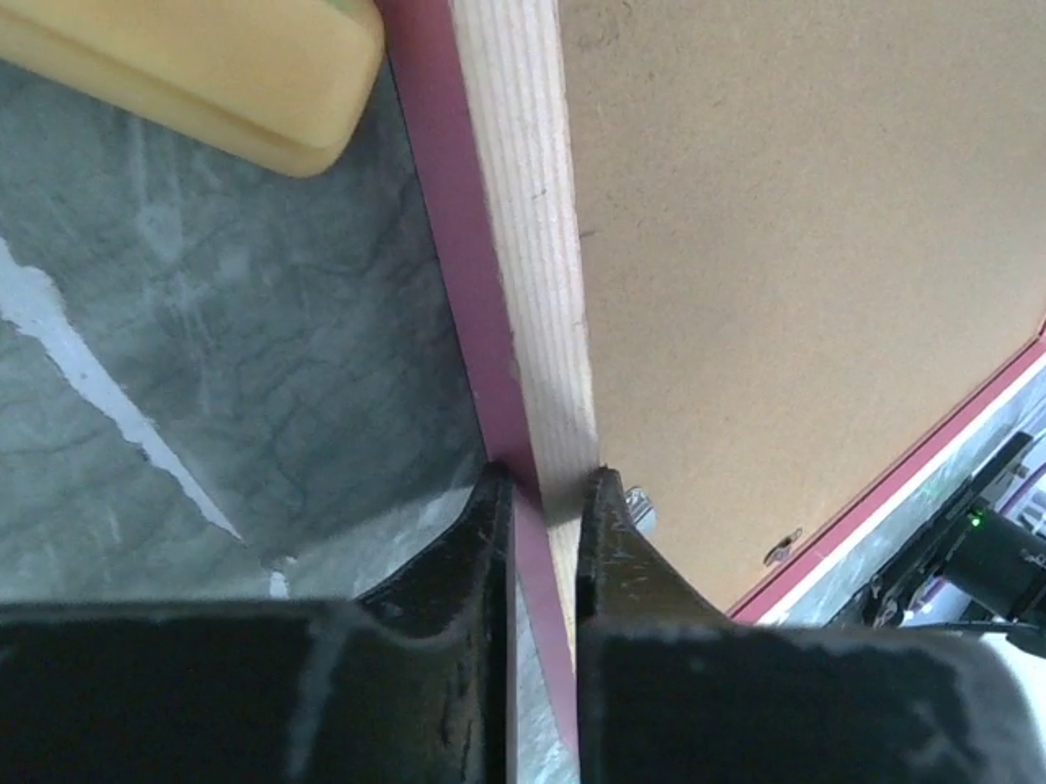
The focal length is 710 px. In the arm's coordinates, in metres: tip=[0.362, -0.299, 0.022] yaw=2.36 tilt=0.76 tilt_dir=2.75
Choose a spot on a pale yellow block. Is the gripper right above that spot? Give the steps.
Pale yellow block: pixel (210, 74)
Where the gripper would land: (527, 451)
Error right in the picture: about -0.048 m
Error up in the picture: about 0.086 m
Picture right, in the arm's axes = (cos(yaw), sin(yaw)) = (cos(2.36), sin(2.36)) = (-0.710, 0.704)
Picture up, in the arm's axes = (-sin(yaw), cos(yaw)) = (-0.704, -0.710)
Move = error right * picture right + error up * picture up = -0.048 * (-0.710, 0.704) + 0.086 * (-0.704, -0.710) = (-0.026, -0.095) m
New position = tip + move = (0.362, -0.299) + (-0.026, -0.095) = (0.336, -0.394) m
Length of the move = sqrt((-0.026)^2 + (-0.095)^2) = 0.098 m
Lined up (within 0.02 m)? 0.098 >= 0.02, so no
